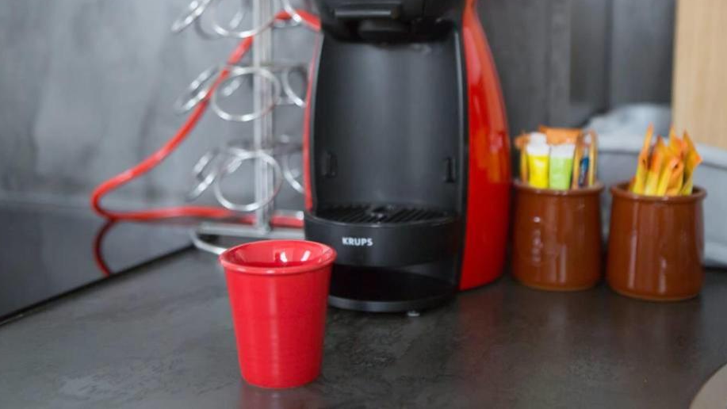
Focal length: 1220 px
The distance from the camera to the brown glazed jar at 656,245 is 32.9 inches.
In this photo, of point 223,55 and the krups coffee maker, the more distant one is point 223,55.
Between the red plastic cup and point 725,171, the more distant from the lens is point 725,171.
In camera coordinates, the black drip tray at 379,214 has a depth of 33.1 inches.
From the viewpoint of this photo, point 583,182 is 34.2 inches away.
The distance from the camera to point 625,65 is 43.3 inches.
